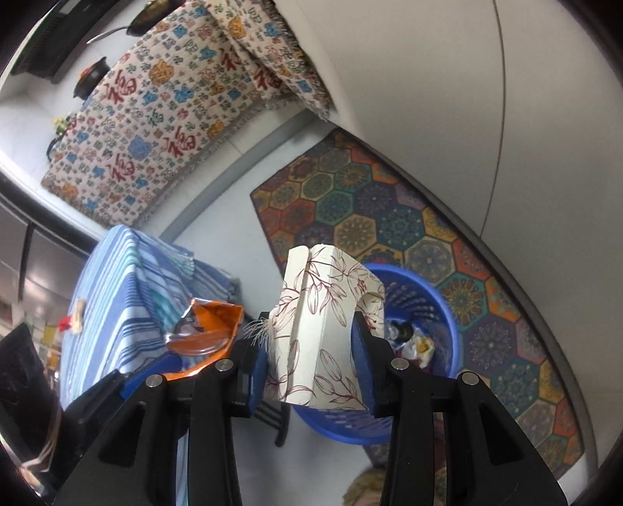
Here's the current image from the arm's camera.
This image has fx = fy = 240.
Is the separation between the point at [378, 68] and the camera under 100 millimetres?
no
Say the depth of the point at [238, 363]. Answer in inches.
around 3.0 inches
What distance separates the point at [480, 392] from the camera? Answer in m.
around 0.052 metres
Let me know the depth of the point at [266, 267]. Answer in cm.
around 75.7 centimetres
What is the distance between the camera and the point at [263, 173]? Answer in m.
around 0.992 metres
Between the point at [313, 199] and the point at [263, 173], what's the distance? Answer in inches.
around 13.5 inches
